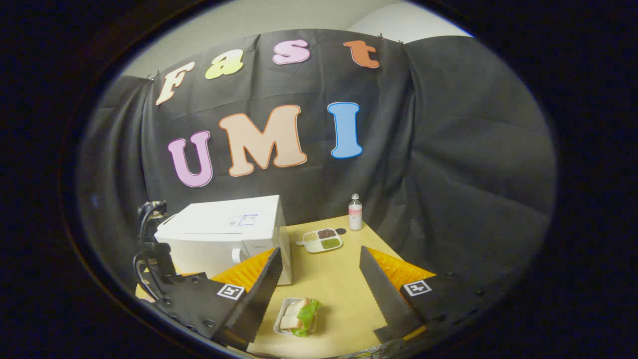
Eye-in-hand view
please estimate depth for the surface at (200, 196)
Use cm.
65.0 cm
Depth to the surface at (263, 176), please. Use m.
0.678 m
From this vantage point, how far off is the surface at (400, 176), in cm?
84.2 cm
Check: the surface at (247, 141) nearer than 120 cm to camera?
Yep
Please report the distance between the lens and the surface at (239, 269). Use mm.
93 mm
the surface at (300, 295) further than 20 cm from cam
Yep
